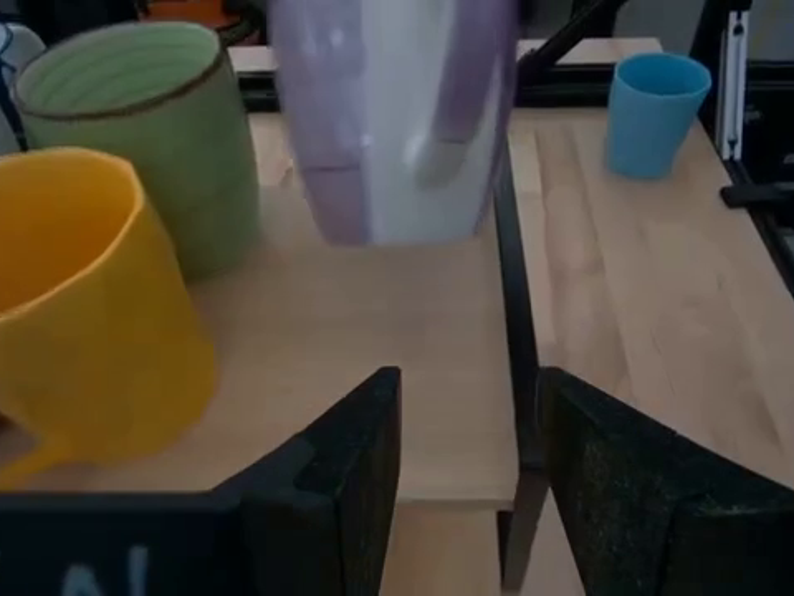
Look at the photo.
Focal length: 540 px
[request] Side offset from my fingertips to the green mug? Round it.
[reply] left 0.11 m
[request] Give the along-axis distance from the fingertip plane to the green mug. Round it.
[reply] 0.13 m
